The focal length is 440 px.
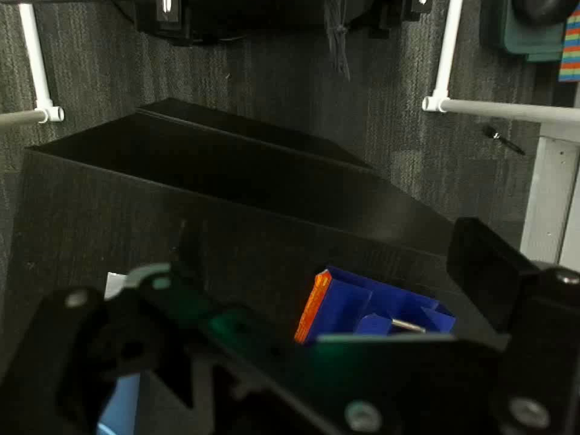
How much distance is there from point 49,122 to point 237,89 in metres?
0.589

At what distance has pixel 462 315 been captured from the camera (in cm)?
45.0

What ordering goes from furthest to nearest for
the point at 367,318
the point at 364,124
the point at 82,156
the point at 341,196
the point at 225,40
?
the point at 364,124
the point at 225,40
the point at 341,196
the point at 82,156
the point at 367,318

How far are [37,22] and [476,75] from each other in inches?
52.52

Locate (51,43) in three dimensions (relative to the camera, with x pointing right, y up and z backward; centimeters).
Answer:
(-70.0, 51.1, -124.6)

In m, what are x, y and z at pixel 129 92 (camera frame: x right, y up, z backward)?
(-0.490, 0.381, -1.312)

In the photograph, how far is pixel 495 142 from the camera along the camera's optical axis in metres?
1.489

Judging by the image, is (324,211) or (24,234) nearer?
(24,234)

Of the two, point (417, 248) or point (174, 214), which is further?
point (417, 248)

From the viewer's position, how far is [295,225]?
0.402 m

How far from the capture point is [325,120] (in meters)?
1.403

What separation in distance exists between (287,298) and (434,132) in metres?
1.185

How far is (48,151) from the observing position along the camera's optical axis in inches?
14.51

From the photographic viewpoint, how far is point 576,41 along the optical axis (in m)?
1.246

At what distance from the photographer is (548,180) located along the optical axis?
1.551 metres

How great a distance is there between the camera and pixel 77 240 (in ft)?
1.266

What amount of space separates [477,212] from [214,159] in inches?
49.11

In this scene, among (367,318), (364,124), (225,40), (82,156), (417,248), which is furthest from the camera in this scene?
(364,124)

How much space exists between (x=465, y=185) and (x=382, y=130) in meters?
0.352

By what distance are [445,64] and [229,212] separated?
1.203 metres

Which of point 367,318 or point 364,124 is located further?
point 364,124

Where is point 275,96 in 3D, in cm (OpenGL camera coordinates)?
(-4.7, 37.5, -136.5)

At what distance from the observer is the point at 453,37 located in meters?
1.349
